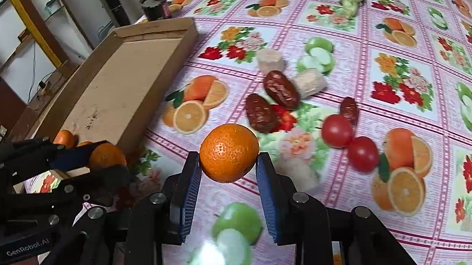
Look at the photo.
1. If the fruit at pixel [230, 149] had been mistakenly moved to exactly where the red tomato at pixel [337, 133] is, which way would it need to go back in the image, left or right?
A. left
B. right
A
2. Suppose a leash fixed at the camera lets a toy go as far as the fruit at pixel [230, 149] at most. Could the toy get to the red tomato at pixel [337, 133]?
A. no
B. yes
A
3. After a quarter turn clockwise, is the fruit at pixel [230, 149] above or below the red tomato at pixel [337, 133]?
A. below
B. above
B
